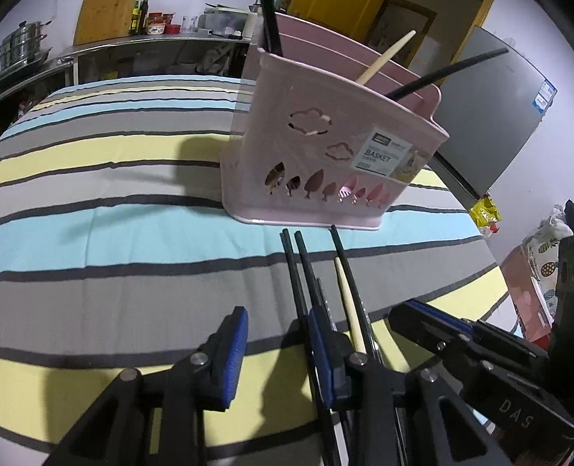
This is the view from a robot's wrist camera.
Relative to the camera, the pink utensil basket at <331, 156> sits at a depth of 14 centimeters.
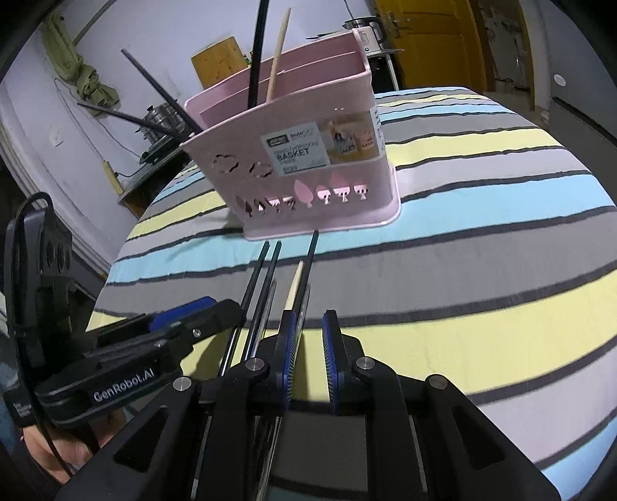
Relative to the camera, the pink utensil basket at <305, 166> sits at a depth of 15 centimeters.
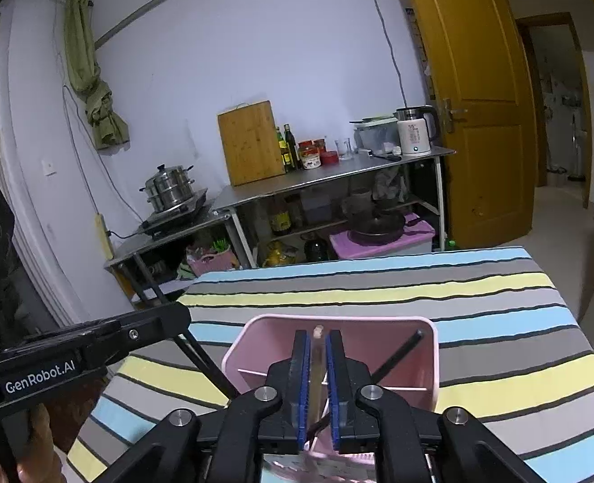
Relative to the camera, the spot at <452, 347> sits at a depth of 28 centimeters.
